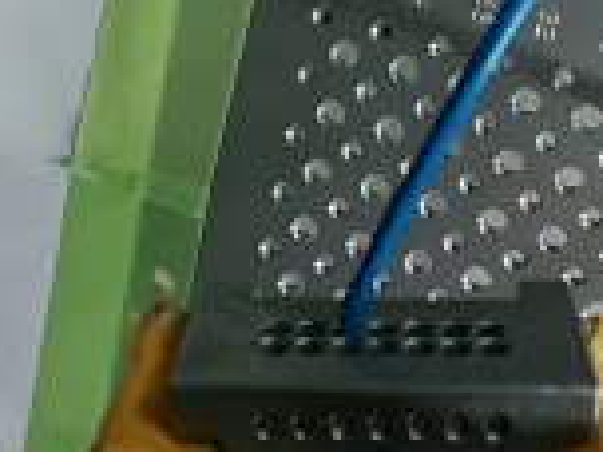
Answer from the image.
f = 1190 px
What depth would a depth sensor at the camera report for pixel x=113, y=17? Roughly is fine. 16 inches from the camera.
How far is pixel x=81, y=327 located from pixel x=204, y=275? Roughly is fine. Roughly 2 inches in a straight line.
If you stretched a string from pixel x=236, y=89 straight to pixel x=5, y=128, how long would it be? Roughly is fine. About 3 inches apart.
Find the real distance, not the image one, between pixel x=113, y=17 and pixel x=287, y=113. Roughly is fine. 3 inches
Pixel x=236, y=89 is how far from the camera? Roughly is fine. I'd say 16 inches.
